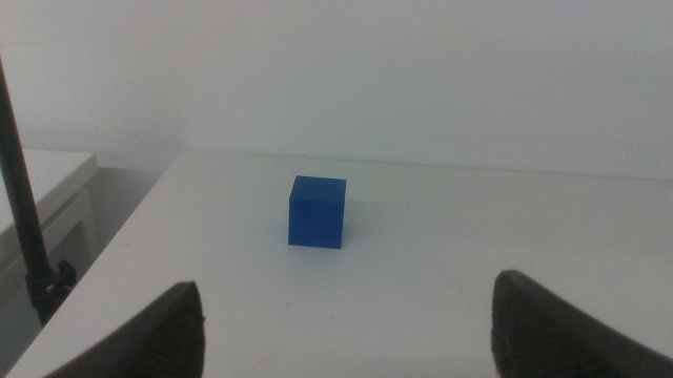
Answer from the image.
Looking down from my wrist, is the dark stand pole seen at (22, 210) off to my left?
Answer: yes
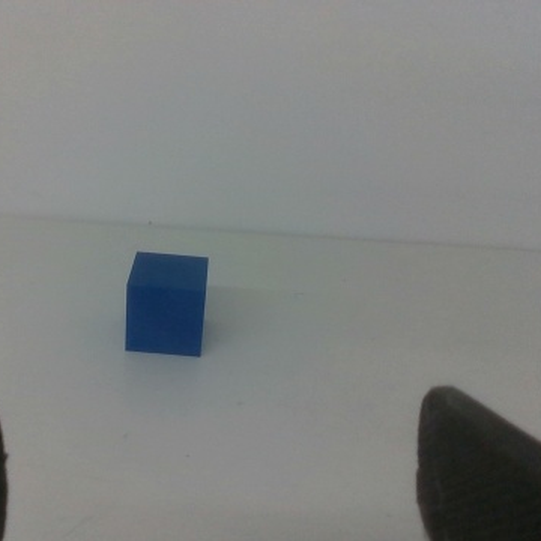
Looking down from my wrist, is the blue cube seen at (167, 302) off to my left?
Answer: yes
